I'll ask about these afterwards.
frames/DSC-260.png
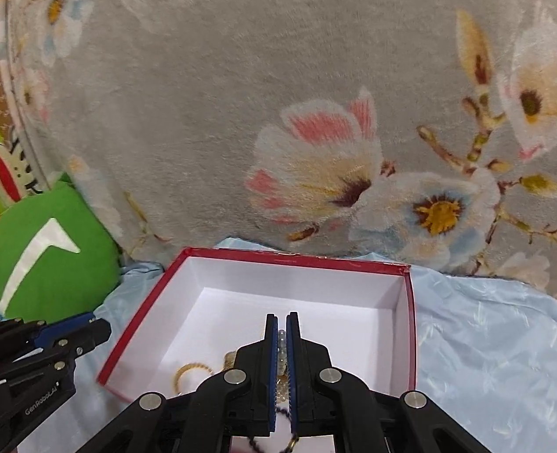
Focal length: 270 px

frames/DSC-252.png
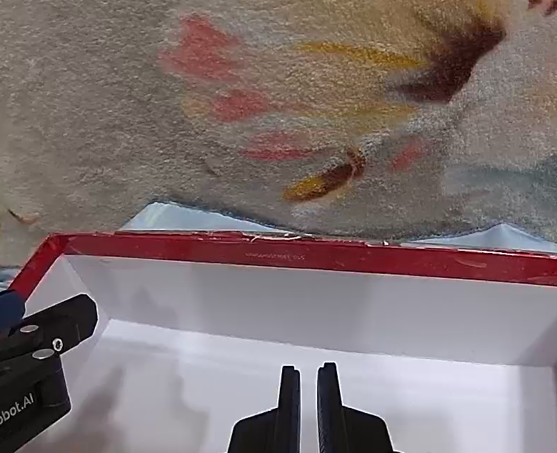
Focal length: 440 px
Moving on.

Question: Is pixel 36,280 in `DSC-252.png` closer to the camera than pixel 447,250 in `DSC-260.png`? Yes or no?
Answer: yes

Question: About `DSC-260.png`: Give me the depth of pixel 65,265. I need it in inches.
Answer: 16.2 inches

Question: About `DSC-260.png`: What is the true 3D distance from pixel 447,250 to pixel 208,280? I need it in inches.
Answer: 15.1 inches

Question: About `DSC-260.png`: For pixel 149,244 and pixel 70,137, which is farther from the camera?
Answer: pixel 149,244

